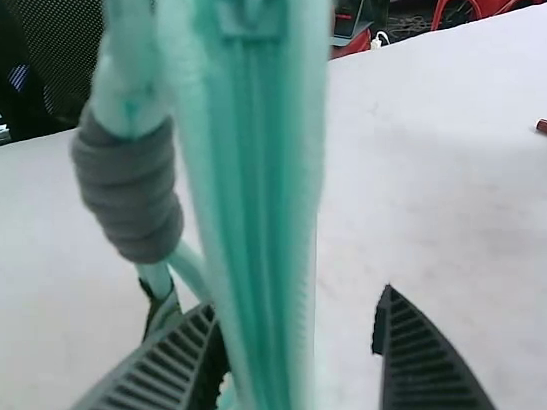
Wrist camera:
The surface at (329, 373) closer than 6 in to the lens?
No
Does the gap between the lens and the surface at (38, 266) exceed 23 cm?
Yes
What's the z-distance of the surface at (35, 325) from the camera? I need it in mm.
286
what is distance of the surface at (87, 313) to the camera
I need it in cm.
28.5
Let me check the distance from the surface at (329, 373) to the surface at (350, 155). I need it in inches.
7.0
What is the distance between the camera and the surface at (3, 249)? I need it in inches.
13.5
